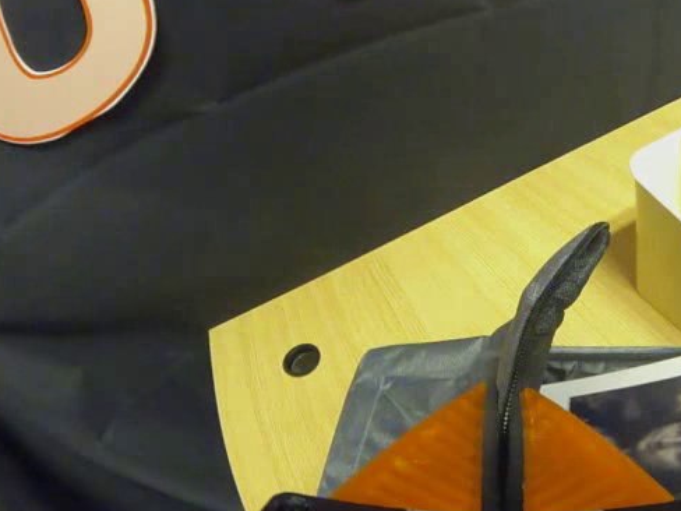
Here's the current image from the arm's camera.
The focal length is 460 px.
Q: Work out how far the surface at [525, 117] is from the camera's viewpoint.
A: approximately 23.0 in
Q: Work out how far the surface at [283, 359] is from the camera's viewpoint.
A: approximately 23.7 in
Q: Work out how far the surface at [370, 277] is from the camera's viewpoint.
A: approximately 25.7 in
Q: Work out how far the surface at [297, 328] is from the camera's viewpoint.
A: approximately 25.0 in
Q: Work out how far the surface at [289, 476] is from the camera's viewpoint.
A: approximately 18.1 in
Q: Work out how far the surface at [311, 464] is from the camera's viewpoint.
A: approximately 18.2 in
